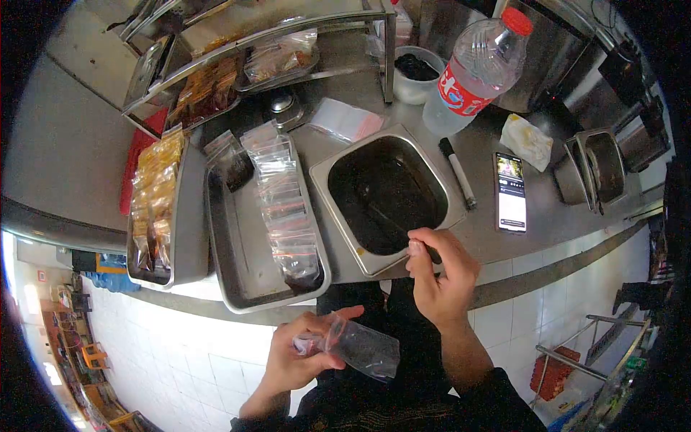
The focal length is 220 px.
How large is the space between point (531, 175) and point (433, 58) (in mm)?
333

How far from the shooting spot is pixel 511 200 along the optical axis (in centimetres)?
35.2

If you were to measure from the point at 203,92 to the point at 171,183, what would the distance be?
9.97 inches

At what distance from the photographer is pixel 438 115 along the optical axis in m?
0.378

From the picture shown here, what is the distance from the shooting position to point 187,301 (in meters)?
1.393

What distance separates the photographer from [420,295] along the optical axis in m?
0.224

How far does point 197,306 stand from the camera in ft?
4.607

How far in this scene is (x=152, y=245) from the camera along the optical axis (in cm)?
32.3

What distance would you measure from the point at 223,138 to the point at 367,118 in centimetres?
28.8

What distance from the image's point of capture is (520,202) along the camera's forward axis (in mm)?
347

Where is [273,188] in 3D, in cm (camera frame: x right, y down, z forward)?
(-11.6, -4.3, 36.6)

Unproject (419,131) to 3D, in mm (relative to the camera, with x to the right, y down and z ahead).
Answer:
(169, -182, 445)

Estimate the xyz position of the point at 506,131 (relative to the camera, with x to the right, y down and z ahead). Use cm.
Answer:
(36.3, -18.1, 36.4)

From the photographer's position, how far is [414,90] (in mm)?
385

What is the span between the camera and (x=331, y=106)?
431 millimetres
